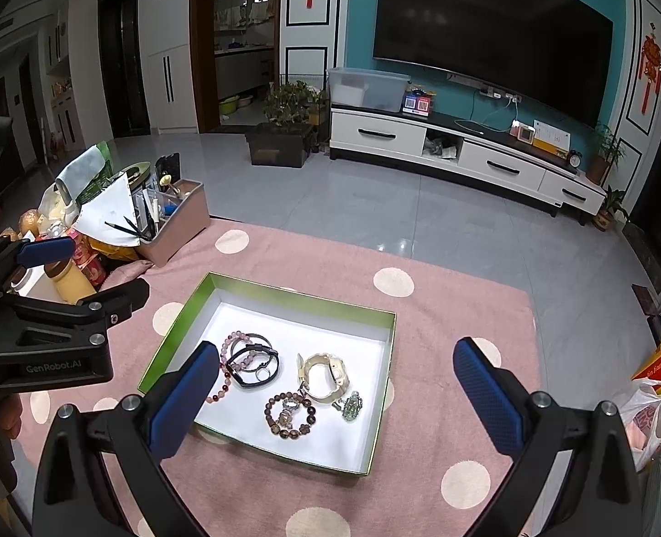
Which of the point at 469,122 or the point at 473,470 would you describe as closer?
the point at 473,470

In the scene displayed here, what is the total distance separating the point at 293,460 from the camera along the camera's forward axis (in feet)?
0.743

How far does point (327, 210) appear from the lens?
141.9 centimetres

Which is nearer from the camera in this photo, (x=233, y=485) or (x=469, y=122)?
(x=233, y=485)

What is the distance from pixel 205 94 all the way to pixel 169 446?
289.2 centimetres

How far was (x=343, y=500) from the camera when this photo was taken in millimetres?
244

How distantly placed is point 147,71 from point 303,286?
3117mm

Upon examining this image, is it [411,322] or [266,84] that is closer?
[411,322]

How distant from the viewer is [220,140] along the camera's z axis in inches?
84.48

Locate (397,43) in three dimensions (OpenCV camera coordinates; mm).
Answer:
(418, -1433, 1331)

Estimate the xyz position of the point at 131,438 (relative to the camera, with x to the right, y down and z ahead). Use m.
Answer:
(-0.054, 0.046, 0.051)

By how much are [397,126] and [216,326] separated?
157.1 centimetres

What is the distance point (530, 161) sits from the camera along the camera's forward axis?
134.1 cm

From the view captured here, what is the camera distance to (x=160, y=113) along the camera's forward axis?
2.236 meters

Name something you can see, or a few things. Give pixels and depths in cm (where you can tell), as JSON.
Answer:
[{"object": "tray", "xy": [296, 297], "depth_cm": 37.5}, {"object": "watch", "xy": [327, 376]}]

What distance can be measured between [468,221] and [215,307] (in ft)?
4.600

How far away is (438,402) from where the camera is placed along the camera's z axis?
1.092ft

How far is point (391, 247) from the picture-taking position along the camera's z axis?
1238 millimetres
